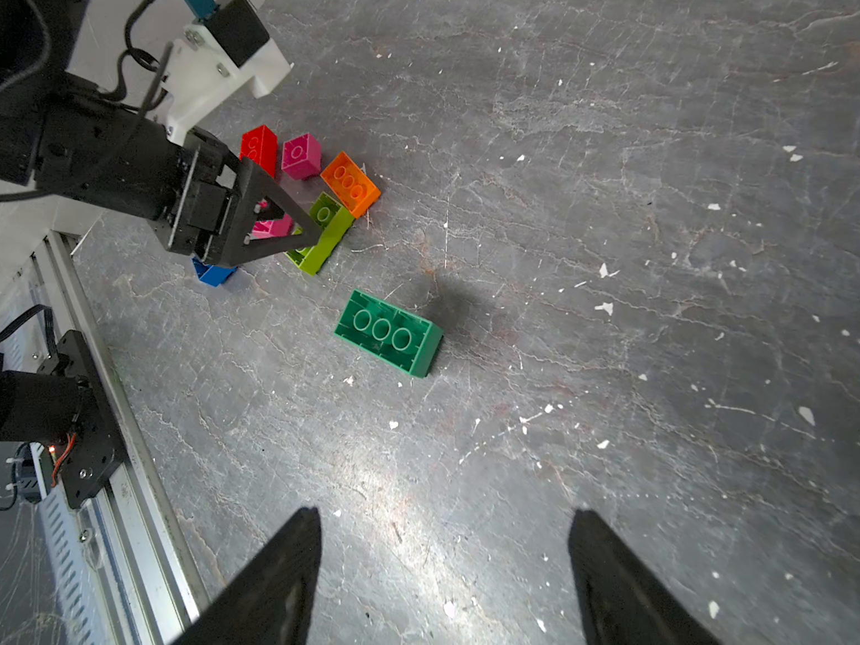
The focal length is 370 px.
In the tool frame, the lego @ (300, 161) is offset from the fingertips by 14.9 centimetres to the left, 4.7 centimetres up and 32.1 centimetres forward.
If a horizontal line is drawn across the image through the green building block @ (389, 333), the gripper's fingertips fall below it.
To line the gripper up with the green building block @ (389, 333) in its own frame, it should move 4.3 centimetres to the left and 3.4 centimetres down.
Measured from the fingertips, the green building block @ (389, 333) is 16.1 centimetres away.
